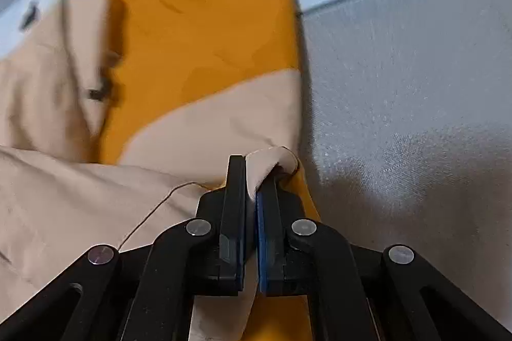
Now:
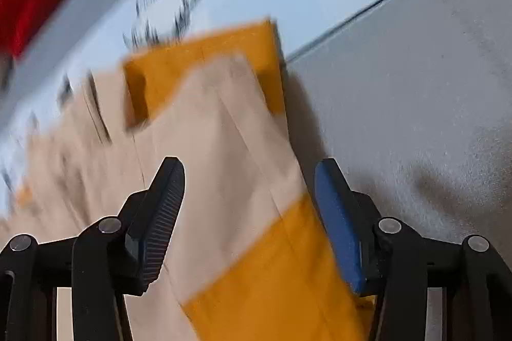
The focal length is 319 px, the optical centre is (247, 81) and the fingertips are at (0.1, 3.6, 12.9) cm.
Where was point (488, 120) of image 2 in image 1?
[511, 120]
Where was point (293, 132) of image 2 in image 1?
[303, 91]
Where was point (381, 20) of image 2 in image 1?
out of view
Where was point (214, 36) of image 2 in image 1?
out of view
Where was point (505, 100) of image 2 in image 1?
out of view
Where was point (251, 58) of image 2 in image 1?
[262, 3]
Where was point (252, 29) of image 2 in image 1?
out of view
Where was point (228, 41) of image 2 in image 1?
out of view
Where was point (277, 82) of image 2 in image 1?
[290, 33]
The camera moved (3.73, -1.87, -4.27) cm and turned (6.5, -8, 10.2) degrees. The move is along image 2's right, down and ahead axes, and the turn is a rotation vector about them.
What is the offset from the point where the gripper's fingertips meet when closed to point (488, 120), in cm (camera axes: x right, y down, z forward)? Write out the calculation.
Match in image 1: (511, 120)
Lens distortion: too large to triangulate
Depth by eye: about 18.0 cm
Right of the camera: about 17.4 cm
Down from the camera: about 2.8 cm
Offset = (right, down, depth) - fingertips = (17.4, 2.8, 18.0) - (0.1, 3.6, 12.9) = (17.3, -0.8, 5.1) cm
Is that point where the fingertips would close? no
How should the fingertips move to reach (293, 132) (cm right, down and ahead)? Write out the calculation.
Match in image 1: (303, 91)
Lens distortion: small
Without the rotation = (303, 91) rotated by (-6.5, 8, -10.2) degrees = (355, 114)
Disparity in x = 355 - 293 = 62 px
Pixels from centre = 355 - 247 = 108 px
Depth = (focal length * move right - pixels from centre * move ahead) / disparity = (319 * 3.73 - 108 * (-4.27)) / 62 = (1189.87 - (-461.16)) / 62 = 1651.03 / 62 = 26.6 cm
Right of the camera = (x - centre x) * depth / focal length = (293 - 247) * 26.6 / 319 = 3.8 cm
Down from the camera = (y - centre y) * depth / focal length = (132 - 81) * 26.6 / 319 = 4.3 cm
Offset = (right, down, depth) - fingertips = (3.8, 4.3, 26.6) - (0.1, 3.6, 12.9) = (3.7, 0.7, 13.7) cm
Is that point where the fingertips would close? no
